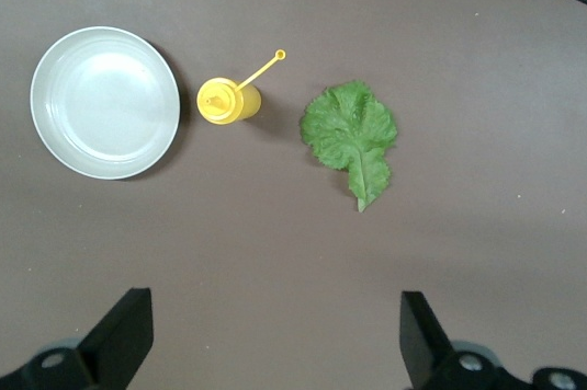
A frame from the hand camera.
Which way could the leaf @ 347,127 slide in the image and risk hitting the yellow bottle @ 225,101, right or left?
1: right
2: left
2: left
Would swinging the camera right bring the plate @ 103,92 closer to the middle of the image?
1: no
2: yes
1: no
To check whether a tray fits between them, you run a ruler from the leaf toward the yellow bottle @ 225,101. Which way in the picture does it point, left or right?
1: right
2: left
2: left
